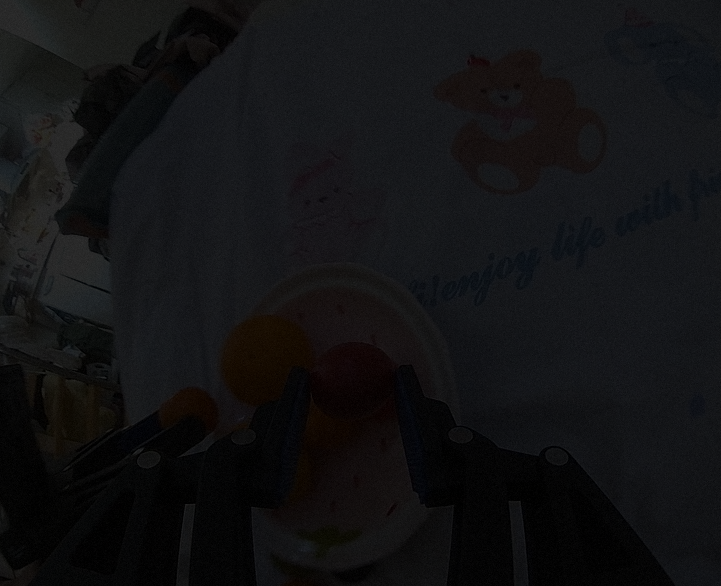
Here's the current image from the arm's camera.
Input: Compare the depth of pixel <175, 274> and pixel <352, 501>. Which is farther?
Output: pixel <175, 274>
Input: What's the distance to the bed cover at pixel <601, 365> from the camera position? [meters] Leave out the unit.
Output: 0.114
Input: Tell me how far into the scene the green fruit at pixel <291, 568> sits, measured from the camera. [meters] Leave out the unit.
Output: 0.151
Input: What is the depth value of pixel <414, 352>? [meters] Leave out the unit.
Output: 0.169
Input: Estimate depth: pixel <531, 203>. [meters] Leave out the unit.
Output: 0.156
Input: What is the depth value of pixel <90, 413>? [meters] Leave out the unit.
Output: 1.091
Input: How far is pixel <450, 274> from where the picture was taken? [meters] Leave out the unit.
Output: 0.177
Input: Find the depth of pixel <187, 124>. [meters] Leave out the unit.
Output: 0.476
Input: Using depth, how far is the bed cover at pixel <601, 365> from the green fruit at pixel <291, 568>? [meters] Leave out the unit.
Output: 0.215
